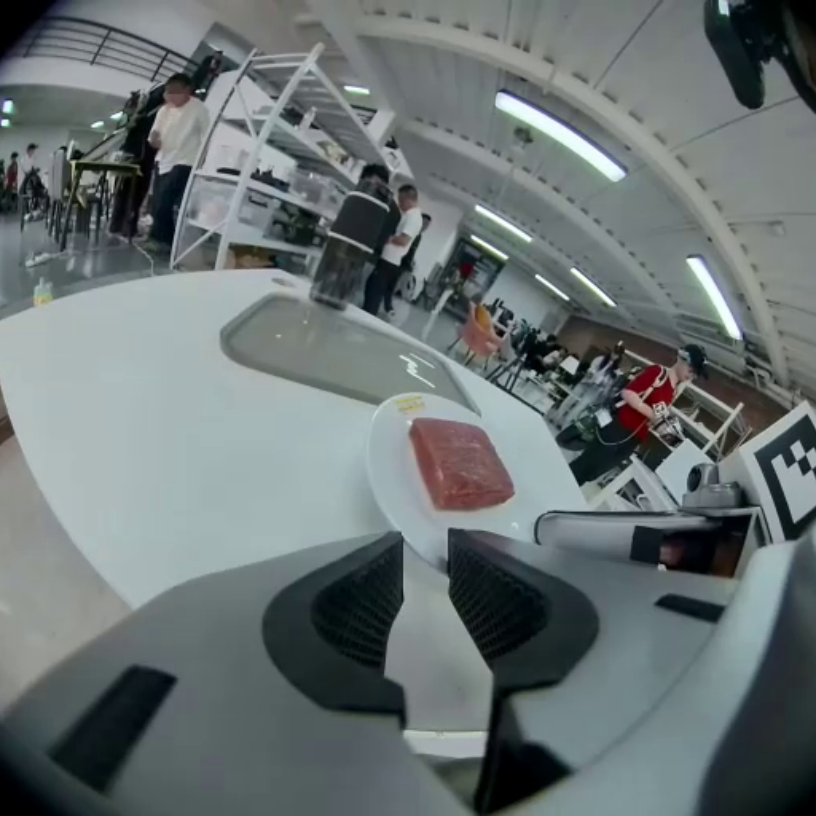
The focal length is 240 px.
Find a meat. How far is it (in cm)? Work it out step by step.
Pixel: (461, 464)
Edge pixels: (447, 422), (476, 509)
Apparent span = sqrt((476 - 447)^2 + (509 - 422)^2) = 92 px
Physical span: about 5.8 cm
Depth = focal length * physical span / apparent span = 240 * 5.8 / 92 = 15.1 cm
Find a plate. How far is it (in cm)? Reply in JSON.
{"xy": [389, 467], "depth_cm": 13.2}
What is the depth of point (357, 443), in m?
0.214
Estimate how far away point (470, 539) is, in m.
0.095
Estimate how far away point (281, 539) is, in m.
0.119
